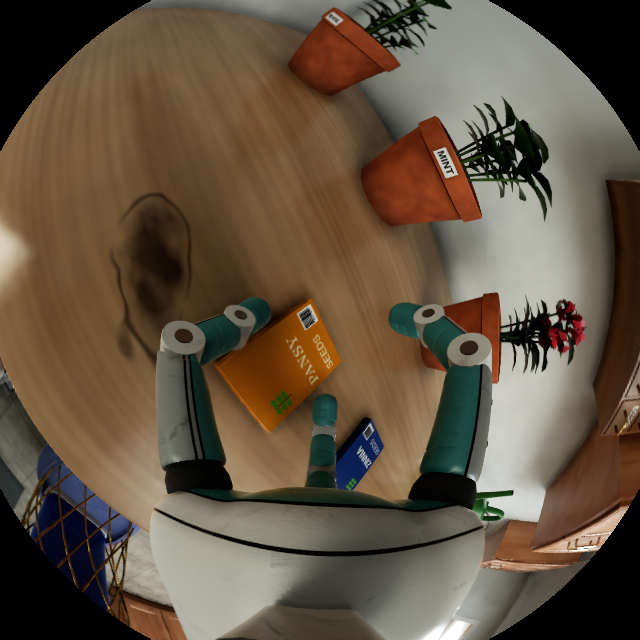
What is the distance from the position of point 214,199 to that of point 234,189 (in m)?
0.019

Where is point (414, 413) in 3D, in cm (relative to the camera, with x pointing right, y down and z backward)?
(15.1, 15.0, -30.4)

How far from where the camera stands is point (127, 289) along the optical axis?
0.290ft

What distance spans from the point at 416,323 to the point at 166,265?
141 mm

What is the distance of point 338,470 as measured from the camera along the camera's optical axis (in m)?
0.175

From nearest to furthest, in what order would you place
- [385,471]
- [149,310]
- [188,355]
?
[188,355], [149,310], [385,471]

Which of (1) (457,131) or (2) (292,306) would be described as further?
(1) (457,131)

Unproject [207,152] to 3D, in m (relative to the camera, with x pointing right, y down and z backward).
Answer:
(-0.085, -0.127, -0.115)

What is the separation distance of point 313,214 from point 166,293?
0.458 ft

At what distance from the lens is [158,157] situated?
0.091 metres

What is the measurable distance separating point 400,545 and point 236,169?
202 millimetres

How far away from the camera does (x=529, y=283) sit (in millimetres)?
311

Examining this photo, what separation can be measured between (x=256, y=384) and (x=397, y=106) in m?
0.565

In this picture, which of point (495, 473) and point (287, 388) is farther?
point (495, 473)

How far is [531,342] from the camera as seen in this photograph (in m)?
0.188

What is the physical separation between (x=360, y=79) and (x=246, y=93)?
0.613 feet

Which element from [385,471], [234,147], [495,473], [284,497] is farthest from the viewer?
[495,473]

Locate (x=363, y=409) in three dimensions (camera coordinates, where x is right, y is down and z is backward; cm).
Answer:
(4.6, 9.6, -21.6)

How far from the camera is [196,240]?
0.117m

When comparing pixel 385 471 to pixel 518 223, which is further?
pixel 518 223

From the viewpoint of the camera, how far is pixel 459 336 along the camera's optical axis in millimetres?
72

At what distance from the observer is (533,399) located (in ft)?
1.284

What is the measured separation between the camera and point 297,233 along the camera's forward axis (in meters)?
0.170
